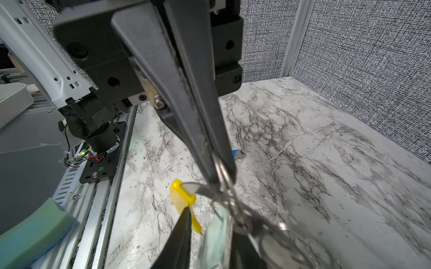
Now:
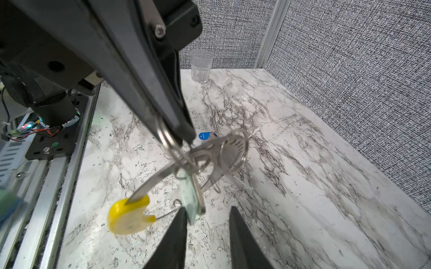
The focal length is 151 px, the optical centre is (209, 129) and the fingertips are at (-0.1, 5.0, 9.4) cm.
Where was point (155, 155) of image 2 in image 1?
[183, 176]
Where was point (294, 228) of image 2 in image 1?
[345, 264]
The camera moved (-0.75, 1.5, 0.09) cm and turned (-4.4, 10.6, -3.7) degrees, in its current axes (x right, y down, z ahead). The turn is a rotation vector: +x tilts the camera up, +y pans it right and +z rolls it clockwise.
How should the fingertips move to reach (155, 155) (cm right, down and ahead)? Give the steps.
Match in image 1: (183, 176)
Lens distortion: small
Corrected for the turn = (183, 176) rotated by (4.4, -10.6, 3.7) degrees = (151, 163)
Parallax in y = 163 - 155 = 8 px, too small to triangulate
Depth ≈ 33.4 cm
Right of the camera ≈ -11.9 cm
Down from the camera ≈ 5.6 cm
From the fingertips = (right, down, depth) - fingertips = (-11.9, 5.6, 33.4) - (-0.1, 5.0, 9.4) = (-11.8, 0.6, 24.0) cm
Between the fingers? no
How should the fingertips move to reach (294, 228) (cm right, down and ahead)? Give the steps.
Match in image 1: (345, 264)
Lens distortion: small
Corrected for the turn = (345, 264) rotated by (4.4, -10.6, 3.7) degrees = (289, 236)
Parallax in y = 236 - 228 = 8 px, too small to triangulate
Depth ≈ 27.6 cm
Right of the camera ≈ 15.7 cm
Down from the camera ≈ 17.1 cm
From the fingertips = (right, down, depth) - fingertips = (15.7, 17.1, 27.6) - (-0.1, 5.0, 9.4) = (15.8, 12.1, 18.2) cm
Between the fingers? no
